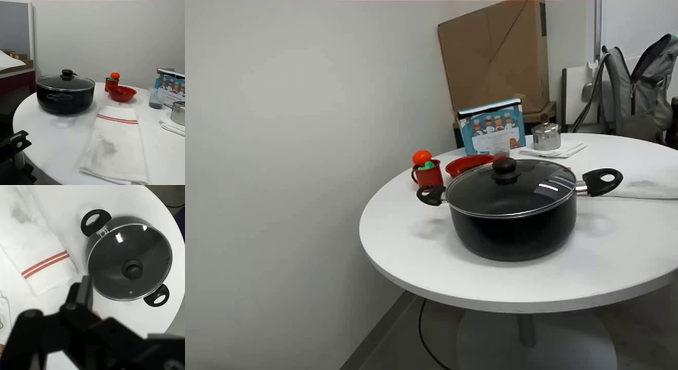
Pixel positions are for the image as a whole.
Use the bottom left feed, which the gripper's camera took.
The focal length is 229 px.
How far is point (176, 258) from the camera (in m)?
0.77
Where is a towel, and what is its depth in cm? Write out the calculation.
Pixel: (24, 236)
Endpoints: (3, 250), (47, 223)
Span in the image = √((47 − 3)² + (250 − 223)²) = 52 px
Real span ≈ 14.8 cm
Distance = focal length × real span ÷ span in the image = 229 × 14.8 ÷ 52 = 65.2 cm
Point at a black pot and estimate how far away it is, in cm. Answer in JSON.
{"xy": [126, 248], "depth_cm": 60.4}
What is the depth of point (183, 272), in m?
0.81
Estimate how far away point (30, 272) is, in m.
0.69
